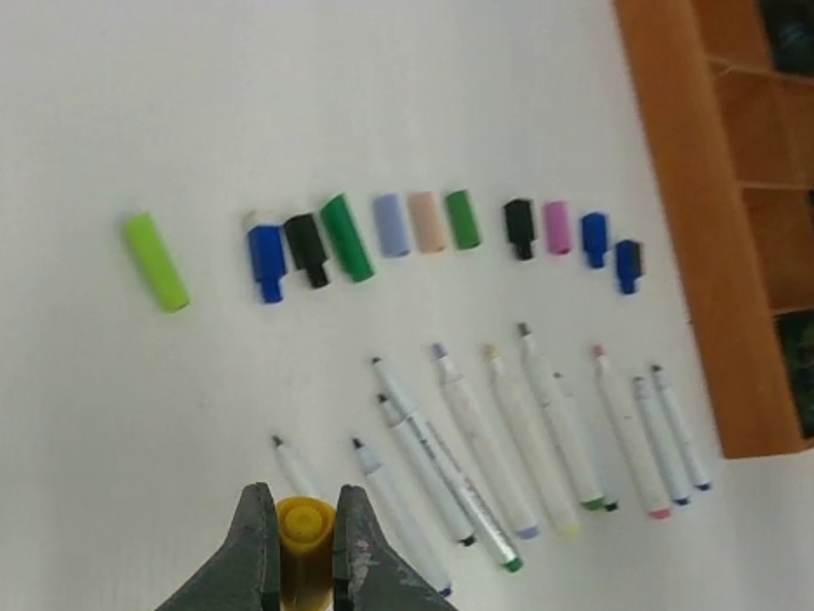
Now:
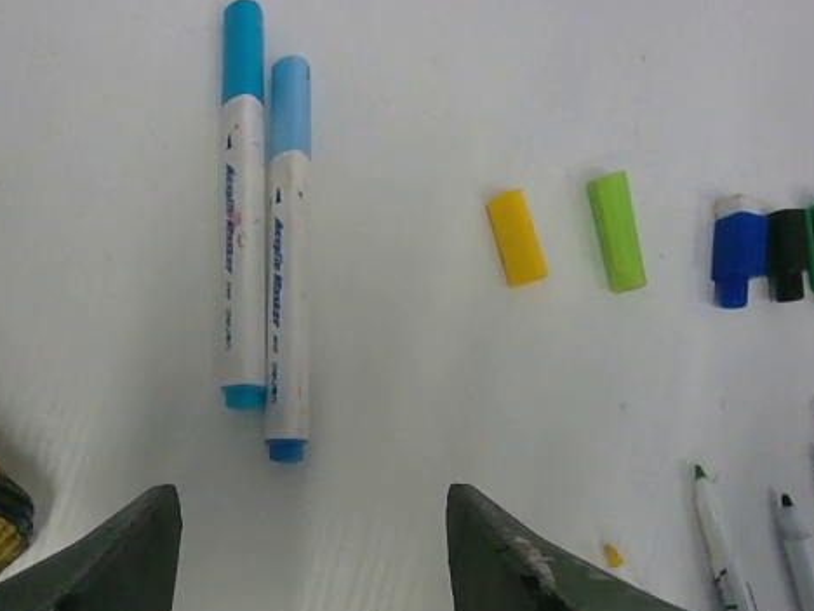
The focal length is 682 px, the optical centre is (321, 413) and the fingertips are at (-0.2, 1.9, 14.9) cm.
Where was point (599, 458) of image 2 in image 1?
[186, 453]
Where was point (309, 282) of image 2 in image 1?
out of view
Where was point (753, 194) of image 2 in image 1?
[268, 208]
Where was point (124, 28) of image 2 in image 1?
out of view
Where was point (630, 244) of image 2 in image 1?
[166, 272]
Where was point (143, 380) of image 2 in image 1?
out of view
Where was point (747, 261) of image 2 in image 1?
[272, 265]
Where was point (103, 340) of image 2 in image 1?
out of view
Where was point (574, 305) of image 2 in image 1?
[133, 332]
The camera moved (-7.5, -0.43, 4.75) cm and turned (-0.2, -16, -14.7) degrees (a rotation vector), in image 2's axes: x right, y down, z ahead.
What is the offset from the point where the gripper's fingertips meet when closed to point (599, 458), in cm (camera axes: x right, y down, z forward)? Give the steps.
Match in image 1: (186, 453)
Lens distortion: small
Without the rotation = (186, 453) rotated by (0.2, 16, 14.7) degrees = (371, 439)
Disparity in x = 371 - 599 = -228 px
Pixels from centre = 371 - 321 = 50 px
Depth = (focal length · move right - pixels from centre · move ahead) / disparity = (682 · (-7.5) - 50 · 4.75) / (-228) = (-5115 - 237.5) / (-228) = -5352.5 / (-228) = 23.5 cm
Right of the camera = (x - centre x) · depth / focal length = (599 - 321) · 23.5 / 682 = 9.6 cm
Down from the camera = (y - centre y) · depth / focal length = (458 - 413) · 23.5 / 682 = 1.6 cm
Offset = (right, down, depth) - fingertips = (9.6, 1.6, 23.5) - (-0.2, 1.9, 14.9) = (9.8, -0.3, 8.6) cm
Between the fingers? no
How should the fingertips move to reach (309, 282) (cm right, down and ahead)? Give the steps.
Match in image 1: out of view, so can't triangulate
Estimated depth ≈ 21.0 cm
Right of the camera = (x - centre x) · depth / focal length = (309 - 321) · 21.0 / 682 = -0.4 cm
Down from the camera = (y - centre y) · depth / focal length = (282 - 413) · 21.0 / 682 = -4.0 cm
Offset = (right, down, depth) - fingertips = (-0.4, -4.0, 21.0) - (-0.2, 1.9, 14.9) = (-0.2, -5.9, 6.1) cm
Between the fingers? no
